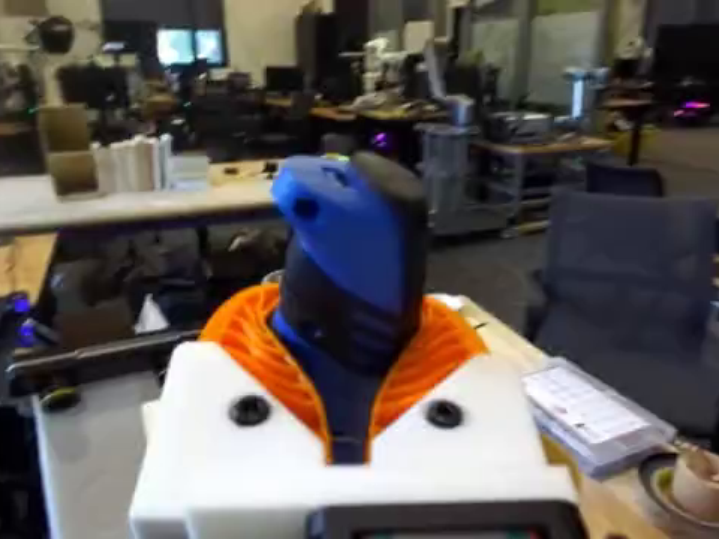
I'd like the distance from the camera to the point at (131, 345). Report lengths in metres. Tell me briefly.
About 0.34 m from the camera.
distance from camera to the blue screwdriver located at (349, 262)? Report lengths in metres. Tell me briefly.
Looks like 0.16 m.
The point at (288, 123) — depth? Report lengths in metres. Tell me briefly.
Estimated at 4.79 m.
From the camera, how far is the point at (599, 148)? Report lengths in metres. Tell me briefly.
Estimated at 4.10 m.
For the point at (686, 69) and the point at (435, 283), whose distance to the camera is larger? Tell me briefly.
The point at (686, 69) is further away.
